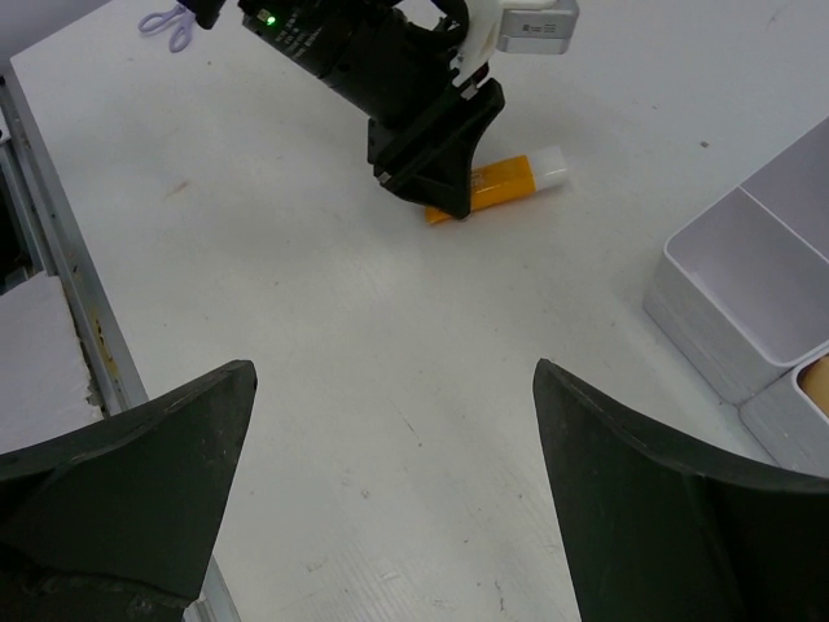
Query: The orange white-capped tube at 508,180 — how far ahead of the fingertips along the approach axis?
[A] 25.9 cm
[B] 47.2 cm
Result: [A]
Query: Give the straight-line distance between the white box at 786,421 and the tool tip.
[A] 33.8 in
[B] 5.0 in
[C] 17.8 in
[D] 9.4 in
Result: [D]
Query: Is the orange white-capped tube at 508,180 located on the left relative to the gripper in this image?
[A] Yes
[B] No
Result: [B]
